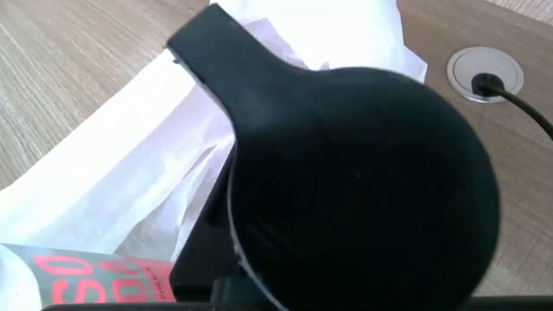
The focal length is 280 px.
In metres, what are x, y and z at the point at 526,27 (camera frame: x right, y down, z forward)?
(0.239, -0.121, 0.268)

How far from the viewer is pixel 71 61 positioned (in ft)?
1.058

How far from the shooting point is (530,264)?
0.590 ft

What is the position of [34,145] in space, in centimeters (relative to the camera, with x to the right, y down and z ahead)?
(-23.6, -0.8, 27.4)

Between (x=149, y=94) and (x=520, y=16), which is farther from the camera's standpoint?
(x=520, y=16)

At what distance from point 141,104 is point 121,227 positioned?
86mm

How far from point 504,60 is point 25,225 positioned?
0.386 metres

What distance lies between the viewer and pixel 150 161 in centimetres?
18.8

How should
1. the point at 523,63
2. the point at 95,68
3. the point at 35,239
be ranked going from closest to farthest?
the point at 35,239, the point at 523,63, the point at 95,68

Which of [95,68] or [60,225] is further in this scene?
[95,68]

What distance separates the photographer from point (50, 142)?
27.3cm

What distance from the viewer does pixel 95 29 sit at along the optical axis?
343mm

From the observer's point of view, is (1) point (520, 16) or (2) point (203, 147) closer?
(2) point (203, 147)

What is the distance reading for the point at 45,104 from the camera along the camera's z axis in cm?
29.7

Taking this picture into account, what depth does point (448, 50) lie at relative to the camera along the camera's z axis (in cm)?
27.0

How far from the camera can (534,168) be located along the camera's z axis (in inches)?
8.13

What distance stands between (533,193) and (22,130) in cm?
45.1

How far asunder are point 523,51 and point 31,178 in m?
0.398

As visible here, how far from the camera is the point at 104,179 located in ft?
0.573

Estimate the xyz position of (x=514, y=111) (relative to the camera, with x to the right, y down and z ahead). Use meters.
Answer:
(0.195, -0.035, 0.230)

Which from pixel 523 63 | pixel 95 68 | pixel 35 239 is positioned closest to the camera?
pixel 35 239

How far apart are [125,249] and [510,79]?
34.3 cm

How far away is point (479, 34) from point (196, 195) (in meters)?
0.305
